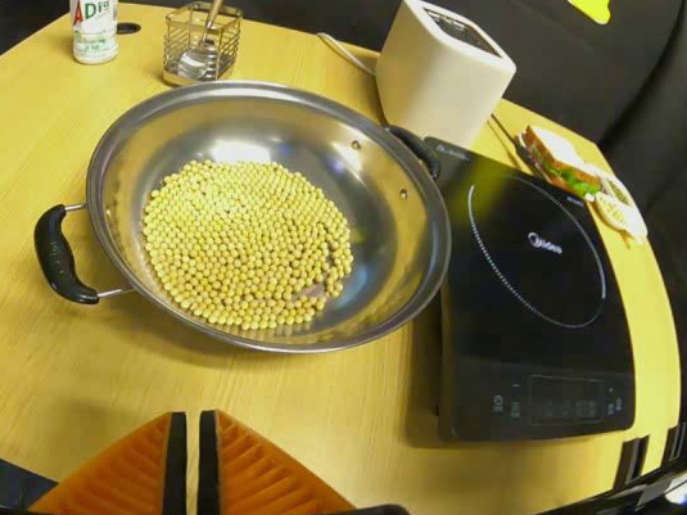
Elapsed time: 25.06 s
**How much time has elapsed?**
The elapsed time is 25.06 s.

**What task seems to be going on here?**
Possibly cooking or handling beans

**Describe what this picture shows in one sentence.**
An orange-fingered gripper faces a wooden table holding a wide metal pan of small yellow beans, a black induction cooktop, a white toaster, a wire basket with a utensil, a small bottle and a sandwich.

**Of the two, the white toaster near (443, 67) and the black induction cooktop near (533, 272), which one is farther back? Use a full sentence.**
Of the white toaster near (443, 67) and the black induction cooktop near (533, 272), the one sitting further away is the white toaster.

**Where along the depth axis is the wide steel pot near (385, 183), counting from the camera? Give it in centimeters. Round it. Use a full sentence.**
The wide steel pot near (385, 183) appears at a camera distance of 36 centimeters.

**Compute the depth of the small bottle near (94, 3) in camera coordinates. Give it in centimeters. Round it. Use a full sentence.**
The range from the camera to the small bottle near (94, 3) is 34 centimeters.

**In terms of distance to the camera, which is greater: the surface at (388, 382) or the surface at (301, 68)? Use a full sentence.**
Of the two, the surface at (388, 382) and the surface at (301, 68), the farther is the surface at (301, 68).

